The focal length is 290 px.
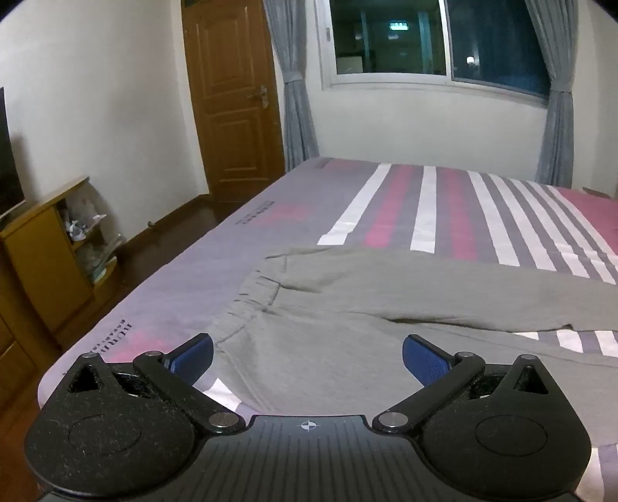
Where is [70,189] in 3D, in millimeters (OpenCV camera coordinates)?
(-1335, -422, 1136)

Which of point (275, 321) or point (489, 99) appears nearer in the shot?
point (275, 321)

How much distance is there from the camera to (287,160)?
1955 millimetres

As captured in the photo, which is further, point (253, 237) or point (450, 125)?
point (450, 125)

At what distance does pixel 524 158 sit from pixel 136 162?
2.769 meters

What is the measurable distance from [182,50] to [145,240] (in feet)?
5.445

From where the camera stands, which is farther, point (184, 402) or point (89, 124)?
point (89, 124)

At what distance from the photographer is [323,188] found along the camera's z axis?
3.019 feet

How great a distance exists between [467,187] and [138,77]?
224.5cm

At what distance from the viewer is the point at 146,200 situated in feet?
6.314

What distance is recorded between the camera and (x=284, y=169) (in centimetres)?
209.2

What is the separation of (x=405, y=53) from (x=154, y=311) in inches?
79.03

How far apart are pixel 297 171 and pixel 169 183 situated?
4.981 ft

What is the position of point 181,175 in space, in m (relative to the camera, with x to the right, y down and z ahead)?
(-1.105, -0.770, 2.215)

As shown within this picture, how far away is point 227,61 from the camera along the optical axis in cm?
172.9

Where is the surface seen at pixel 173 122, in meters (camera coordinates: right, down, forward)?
(-1.133, -1.183, 1.976)

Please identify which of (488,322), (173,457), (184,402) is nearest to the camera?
(173,457)

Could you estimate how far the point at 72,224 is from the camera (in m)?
1.115

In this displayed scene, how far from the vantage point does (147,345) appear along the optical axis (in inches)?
15.18

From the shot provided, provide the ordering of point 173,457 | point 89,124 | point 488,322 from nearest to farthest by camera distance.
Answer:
point 173,457
point 488,322
point 89,124

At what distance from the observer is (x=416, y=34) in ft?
4.379

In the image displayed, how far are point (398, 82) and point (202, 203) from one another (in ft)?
6.406

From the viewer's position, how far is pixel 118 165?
160.1cm
